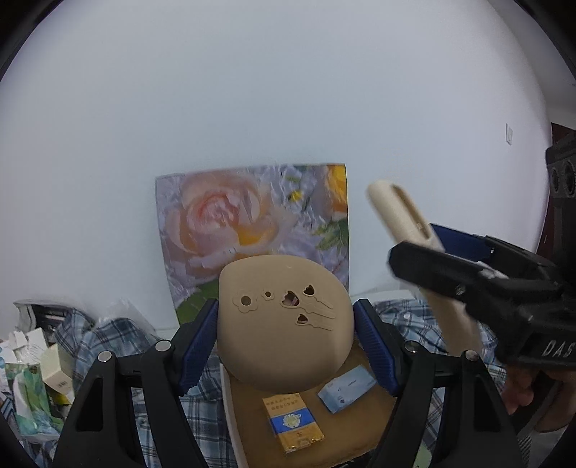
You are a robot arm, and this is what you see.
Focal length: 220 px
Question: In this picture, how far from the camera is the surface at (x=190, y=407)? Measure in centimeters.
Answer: I'd say 22.9 centimeters.

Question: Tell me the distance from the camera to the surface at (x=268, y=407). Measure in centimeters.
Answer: Its depth is about 22.7 centimeters.

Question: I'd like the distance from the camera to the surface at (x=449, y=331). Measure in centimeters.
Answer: That's 8.2 centimeters.

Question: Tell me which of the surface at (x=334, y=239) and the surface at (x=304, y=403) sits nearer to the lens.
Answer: That's the surface at (x=304, y=403).

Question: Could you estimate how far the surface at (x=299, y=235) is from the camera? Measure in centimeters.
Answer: Depth: 33.8 centimeters.

